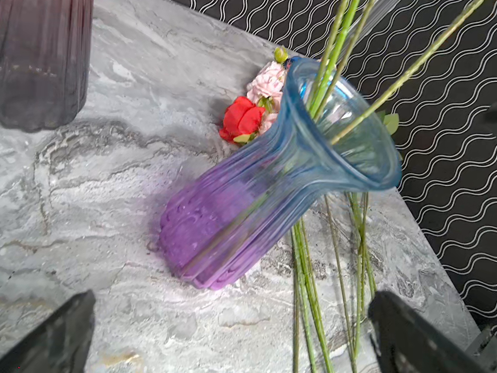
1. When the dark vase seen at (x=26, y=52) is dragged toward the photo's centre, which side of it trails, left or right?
left
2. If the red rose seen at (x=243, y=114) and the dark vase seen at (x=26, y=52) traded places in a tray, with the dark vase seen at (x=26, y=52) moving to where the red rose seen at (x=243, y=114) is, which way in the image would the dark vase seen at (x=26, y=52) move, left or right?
right
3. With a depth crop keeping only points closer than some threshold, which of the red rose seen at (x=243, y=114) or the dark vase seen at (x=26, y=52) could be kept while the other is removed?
the dark vase
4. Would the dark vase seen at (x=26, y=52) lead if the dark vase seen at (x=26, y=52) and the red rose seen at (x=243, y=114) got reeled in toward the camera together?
yes
